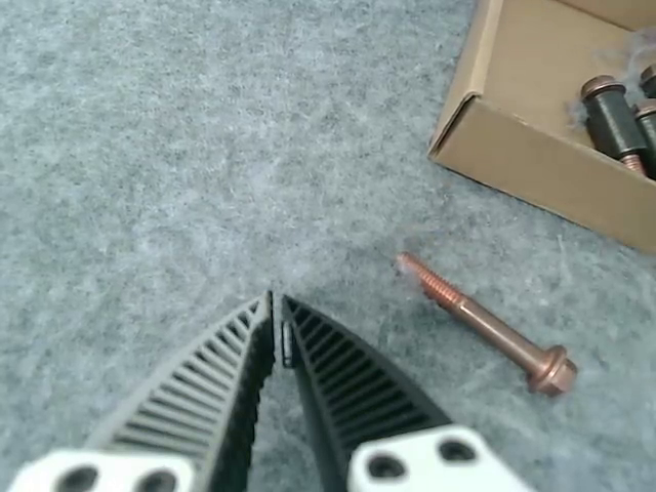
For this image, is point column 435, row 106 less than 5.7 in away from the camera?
No
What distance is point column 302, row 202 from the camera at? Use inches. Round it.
About 8 in
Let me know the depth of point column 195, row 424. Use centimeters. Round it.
About 8 cm
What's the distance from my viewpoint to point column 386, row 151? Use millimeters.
About 213 mm
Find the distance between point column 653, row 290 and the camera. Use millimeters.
About 199 mm
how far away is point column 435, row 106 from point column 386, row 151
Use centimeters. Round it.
About 4 cm
